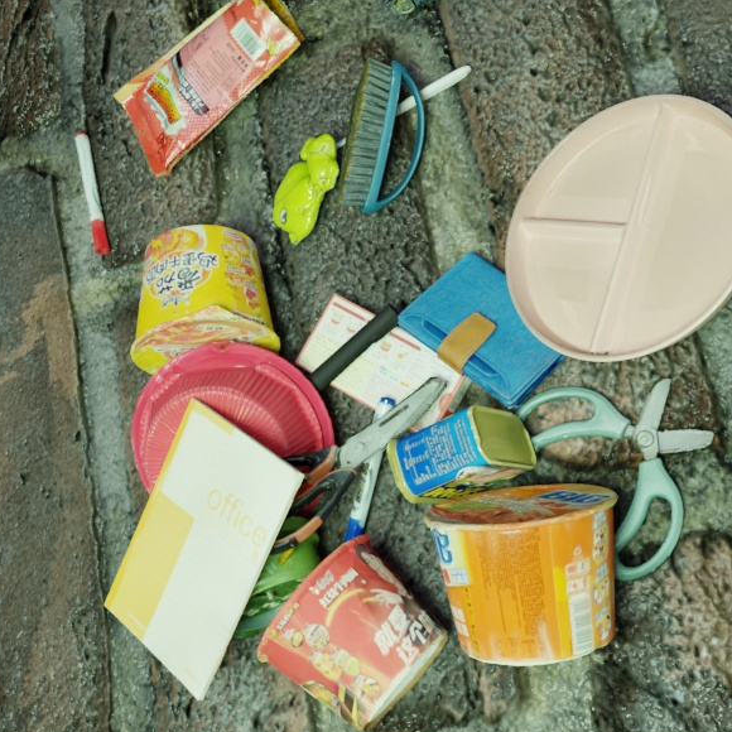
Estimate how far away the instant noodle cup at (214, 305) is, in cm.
109.4
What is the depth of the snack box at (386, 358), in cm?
105.7
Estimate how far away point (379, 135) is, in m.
1.059
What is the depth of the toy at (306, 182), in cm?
111.8
